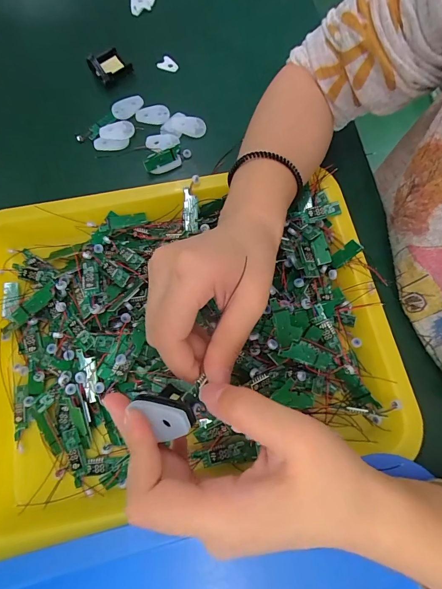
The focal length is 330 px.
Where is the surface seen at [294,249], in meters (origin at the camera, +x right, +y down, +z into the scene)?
(0.064, -0.040, 0.295)

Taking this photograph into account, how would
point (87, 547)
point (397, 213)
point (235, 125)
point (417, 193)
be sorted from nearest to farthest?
point (87, 547) < point (417, 193) < point (397, 213) < point (235, 125)

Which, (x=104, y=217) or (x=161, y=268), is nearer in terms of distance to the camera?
(x=161, y=268)

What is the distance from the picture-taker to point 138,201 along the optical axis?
0.970 ft

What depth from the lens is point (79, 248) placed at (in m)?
0.301

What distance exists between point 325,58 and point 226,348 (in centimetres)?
24.3

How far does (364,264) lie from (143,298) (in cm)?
18.3

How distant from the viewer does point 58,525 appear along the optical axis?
0.226 m

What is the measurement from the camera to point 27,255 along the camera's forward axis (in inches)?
11.87

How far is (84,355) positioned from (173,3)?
0.475m

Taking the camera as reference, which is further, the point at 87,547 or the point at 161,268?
the point at 87,547

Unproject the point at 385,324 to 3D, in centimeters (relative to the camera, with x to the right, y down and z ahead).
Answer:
(12.8, 2.3, 26.4)

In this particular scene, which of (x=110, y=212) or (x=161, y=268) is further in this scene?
(x=110, y=212)

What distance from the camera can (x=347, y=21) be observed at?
0.220 m

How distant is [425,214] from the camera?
240mm

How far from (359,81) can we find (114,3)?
501mm

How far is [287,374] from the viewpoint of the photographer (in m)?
0.263

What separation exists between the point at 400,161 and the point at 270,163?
0.504 ft

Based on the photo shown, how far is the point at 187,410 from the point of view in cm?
15.5

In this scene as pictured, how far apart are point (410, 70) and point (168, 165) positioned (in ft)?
0.700

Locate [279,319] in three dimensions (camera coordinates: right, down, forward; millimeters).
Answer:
(43, 19, 252)

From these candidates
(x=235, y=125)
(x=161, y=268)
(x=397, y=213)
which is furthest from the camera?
(x=235, y=125)

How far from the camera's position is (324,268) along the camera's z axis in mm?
285
